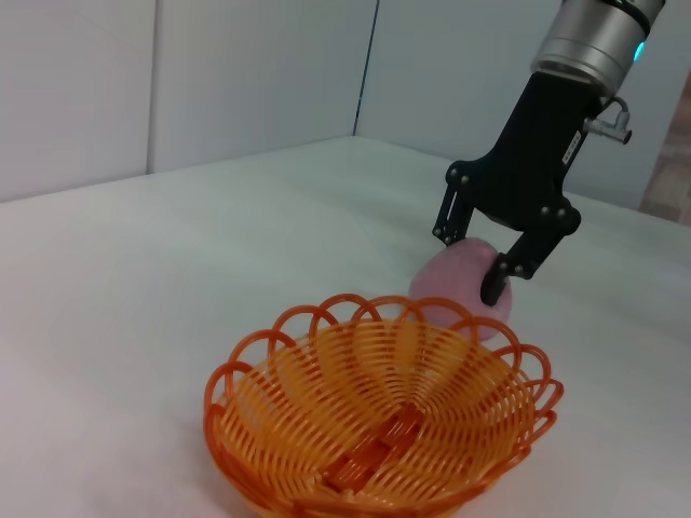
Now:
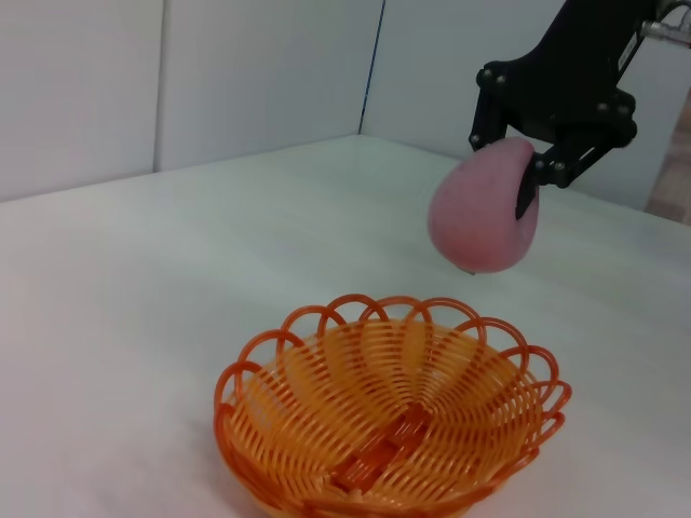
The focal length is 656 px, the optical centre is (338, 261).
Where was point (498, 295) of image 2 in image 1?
hidden
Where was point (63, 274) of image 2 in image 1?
[55, 275]
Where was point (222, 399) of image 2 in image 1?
[213, 400]
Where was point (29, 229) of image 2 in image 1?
[21, 230]
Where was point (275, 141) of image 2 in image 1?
[270, 143]
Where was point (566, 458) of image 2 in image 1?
[559, 456]
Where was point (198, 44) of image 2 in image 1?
[191, 45]
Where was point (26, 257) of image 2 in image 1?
[18, 258]
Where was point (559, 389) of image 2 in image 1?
[551, 387]
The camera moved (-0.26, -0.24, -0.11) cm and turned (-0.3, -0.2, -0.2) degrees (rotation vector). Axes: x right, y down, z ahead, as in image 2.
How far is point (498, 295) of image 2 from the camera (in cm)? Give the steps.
Match in image 1: hidden, so can't triangulate
Depth by eye ≈ 48.8 cm
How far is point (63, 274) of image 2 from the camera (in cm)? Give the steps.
Match in image 1: (55, 275)
Lens distortion: small
Without the rotation = (55, 275) rotated by (0.3, 0.2, 0.2) degrees = (58, 271)
Shift in x = 58 - 63 = -5 px, too small to triangulate
Depth by eye ≈ 40.6 cm
